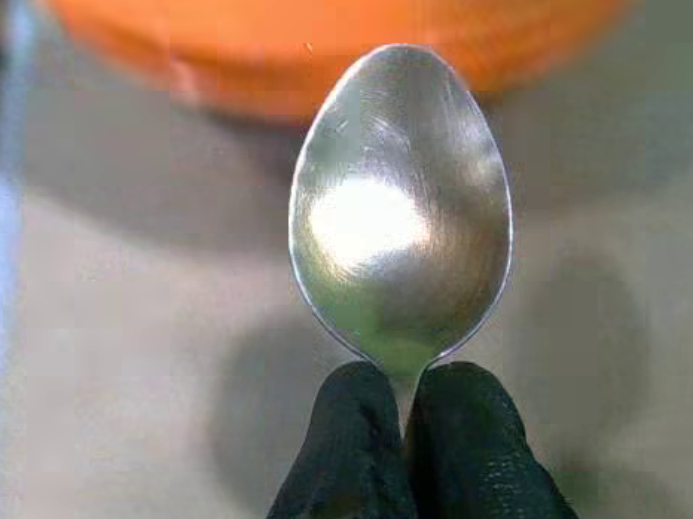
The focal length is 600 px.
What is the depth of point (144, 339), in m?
0.18
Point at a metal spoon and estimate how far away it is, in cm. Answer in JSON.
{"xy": [400, 204], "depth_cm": 10.9}
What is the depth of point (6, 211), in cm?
21.4
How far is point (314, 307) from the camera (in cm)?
10.9
